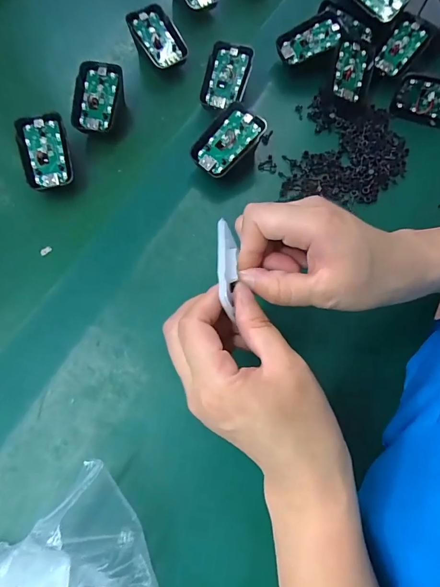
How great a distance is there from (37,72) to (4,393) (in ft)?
2.266

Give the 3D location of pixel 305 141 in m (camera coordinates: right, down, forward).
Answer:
(0.088, -0.157, 0.373)

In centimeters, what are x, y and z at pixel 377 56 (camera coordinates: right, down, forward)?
(17.2, -25.9, 39.6)

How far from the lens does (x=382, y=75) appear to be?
0.395m

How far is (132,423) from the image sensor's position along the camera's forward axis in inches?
10.88

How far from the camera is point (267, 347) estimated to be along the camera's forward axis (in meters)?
0.197

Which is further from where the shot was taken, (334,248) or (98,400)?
(98,400)

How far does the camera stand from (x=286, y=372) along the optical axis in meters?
0.187

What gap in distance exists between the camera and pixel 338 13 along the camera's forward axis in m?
0.390

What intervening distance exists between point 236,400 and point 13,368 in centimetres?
20.5

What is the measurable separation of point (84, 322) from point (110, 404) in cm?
7.1

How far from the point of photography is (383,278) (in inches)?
8.05

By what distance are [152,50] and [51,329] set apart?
314 millimetres

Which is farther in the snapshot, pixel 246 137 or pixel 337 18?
pixel 337 18

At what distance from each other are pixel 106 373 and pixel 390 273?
21.6cm

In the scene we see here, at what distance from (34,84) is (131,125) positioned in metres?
0.497

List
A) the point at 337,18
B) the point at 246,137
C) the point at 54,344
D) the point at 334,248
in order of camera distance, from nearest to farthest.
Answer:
the point at 334,248 → the point at 54,344 → the point at 246,137 → the point at 337,18

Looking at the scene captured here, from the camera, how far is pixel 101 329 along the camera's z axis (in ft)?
0.980

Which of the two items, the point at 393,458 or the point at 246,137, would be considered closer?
the point at 393,458

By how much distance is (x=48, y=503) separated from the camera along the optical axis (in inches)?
9.72

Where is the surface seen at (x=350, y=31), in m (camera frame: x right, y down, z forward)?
(0.140, -0.282, 0.389)

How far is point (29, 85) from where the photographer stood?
2.362ft

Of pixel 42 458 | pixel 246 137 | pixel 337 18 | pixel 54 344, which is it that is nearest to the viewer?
pixel 42 458
